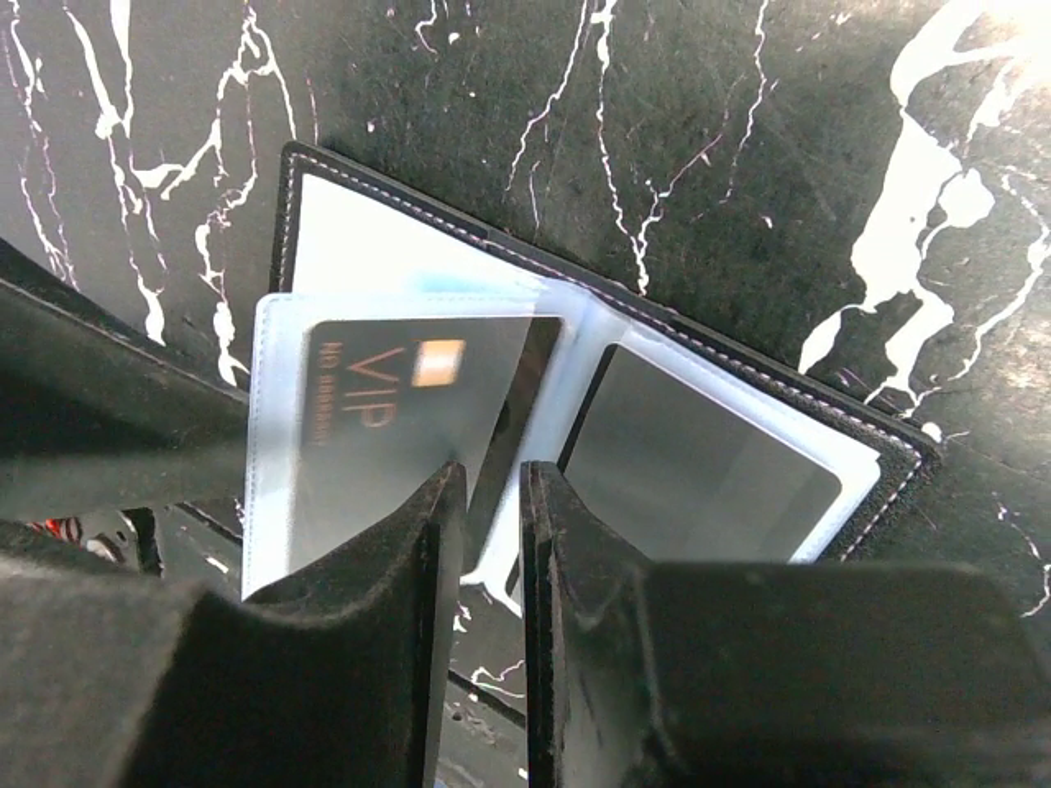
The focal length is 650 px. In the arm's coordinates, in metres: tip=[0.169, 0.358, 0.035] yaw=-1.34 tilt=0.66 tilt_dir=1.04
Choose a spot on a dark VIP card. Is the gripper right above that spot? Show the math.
Dark VIP card: pixel (403, 394)
Where the gripper would land: (504, 460)
Error right in the image: about -0.011 m
Error up in the image: about 0.023 m
Image right, in the arm's axes = (cos(yaw), sin(yaw)) = (cos(-1.34), sin(-1.34)) = (0.229, -0.973)
Image up, in the arm's axes = (-sin(yaw), cos(yaw)) = (0.973, 0.229)
Move = error right * image right + error up * image up = -0.011 * (0.229, -0.973) + 0.023 * (0.973, 0.229) = (0.020, 0.016) m
Goal = tip + move = (0.169, 0.358) + (0.020, 0.016) = (0.189, 0.374) m
Distance to move = sqrt(0.020^2 + 0.016^2) = 0.026 m
Lined up (within 0.02 m)? 0.026 >= 0.02, so no
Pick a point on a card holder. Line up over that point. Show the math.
Card holder: pixel (355, 230)
Where the gripper would land: (504, 460)
Error right in the image: about -0.048 m
Error up in the image: about 0.047 m
Image right, in the arm's axes = (cos(yaw), sin(yaw)) = (cos(-1.34), sin(-1.34)) = (0.229, -0.973)
Image up, in the arm's axes = (-sin(yaw), cos(yaw)) = (0.973, 0.229)
Move = error right * image right + error up * image up = -0.048 * (0.229, -0.973) + 0.047 * (0.973, 0.229) = (0.035, 0.057) m
Goal = tip + move = (0.169, 0.358) + (0.035, 0.057) = (0.204, 0.415) m
Distance to move = sqrt(0.035^2 + 0.057^2) = 0.067 m
Lined up to begin with (within 0.02 m)? 0.067 >= 0.02, so no
